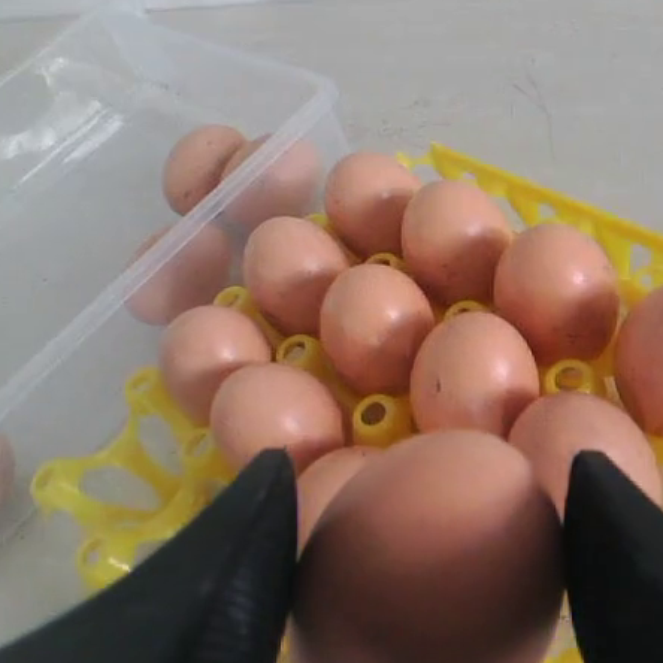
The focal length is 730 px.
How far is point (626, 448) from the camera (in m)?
0.194
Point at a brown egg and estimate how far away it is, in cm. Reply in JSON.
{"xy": [430, 577], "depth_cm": 10.2}
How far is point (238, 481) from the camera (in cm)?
10.3
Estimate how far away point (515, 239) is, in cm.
25.4
